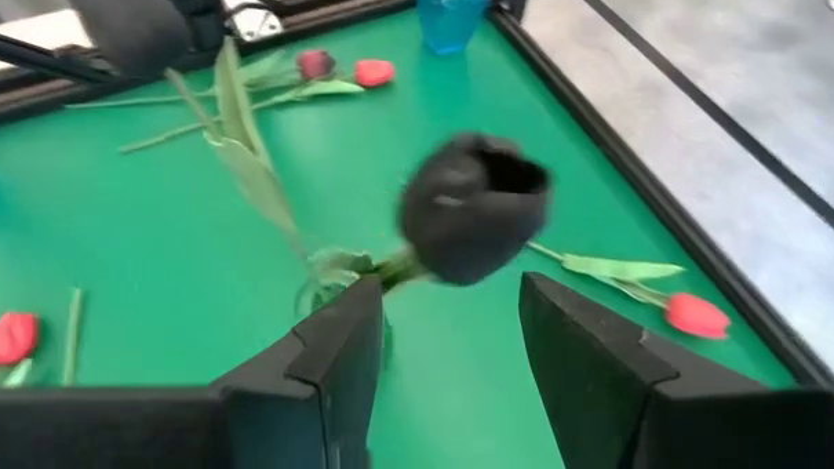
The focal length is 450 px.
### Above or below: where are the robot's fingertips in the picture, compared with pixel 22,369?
above

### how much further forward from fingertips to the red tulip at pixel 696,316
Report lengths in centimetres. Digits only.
24.7

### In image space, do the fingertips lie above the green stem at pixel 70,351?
yes

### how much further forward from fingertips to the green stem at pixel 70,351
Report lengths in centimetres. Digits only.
23.2

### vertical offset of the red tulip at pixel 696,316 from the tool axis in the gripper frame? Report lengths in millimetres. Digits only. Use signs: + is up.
-168

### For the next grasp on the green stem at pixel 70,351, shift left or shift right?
left

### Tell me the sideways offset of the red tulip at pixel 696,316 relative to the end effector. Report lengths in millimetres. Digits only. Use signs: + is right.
250

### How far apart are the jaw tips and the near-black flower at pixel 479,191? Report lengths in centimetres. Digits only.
2.7

